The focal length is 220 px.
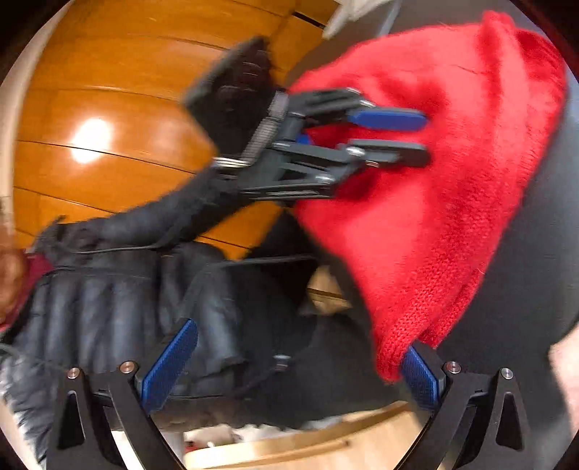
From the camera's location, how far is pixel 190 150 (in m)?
1.071

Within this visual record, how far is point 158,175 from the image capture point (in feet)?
3.512

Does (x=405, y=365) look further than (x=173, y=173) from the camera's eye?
No

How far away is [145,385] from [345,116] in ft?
0.661

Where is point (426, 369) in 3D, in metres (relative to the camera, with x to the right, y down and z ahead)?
(0.050, 0.043, 0.062)

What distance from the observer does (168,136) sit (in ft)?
3.238

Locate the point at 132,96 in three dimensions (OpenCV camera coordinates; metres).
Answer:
(-0.884, -0.887, 0.782)

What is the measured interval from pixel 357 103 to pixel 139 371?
0.668 feet

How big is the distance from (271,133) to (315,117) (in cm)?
3.8

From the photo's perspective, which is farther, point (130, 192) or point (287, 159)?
point (130, 192)

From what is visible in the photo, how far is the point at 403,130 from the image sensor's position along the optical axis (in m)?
0.121

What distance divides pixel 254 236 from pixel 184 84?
1023mm

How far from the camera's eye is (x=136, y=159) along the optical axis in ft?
3.215

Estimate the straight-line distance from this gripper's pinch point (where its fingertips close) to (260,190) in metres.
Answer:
0.083

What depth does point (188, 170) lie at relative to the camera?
111.9 centimetres

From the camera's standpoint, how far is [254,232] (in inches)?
52.79

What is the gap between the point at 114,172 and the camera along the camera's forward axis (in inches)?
37.58

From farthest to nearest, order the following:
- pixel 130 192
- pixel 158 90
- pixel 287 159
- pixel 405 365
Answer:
pixel 130 192 > pixel 158 90 > pixel 287 159 > pixel 405 365

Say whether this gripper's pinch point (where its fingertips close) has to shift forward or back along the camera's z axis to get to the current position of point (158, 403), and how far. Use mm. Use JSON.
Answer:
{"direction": "back", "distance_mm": 69}

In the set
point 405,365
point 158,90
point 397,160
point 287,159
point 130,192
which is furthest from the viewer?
point 130,192

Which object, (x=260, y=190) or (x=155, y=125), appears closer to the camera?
(x=260, y=190)

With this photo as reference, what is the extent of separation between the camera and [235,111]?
126 millimetres

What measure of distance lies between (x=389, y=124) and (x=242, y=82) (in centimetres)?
10.4

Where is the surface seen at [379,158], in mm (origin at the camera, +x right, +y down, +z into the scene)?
(53, -55, 115)

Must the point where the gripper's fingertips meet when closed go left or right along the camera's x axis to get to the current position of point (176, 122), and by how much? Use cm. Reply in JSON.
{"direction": "left", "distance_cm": 62.0}

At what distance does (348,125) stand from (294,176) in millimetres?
73

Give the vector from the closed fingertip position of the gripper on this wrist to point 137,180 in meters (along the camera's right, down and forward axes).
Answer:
(-0.884, -0.458, 0.907)
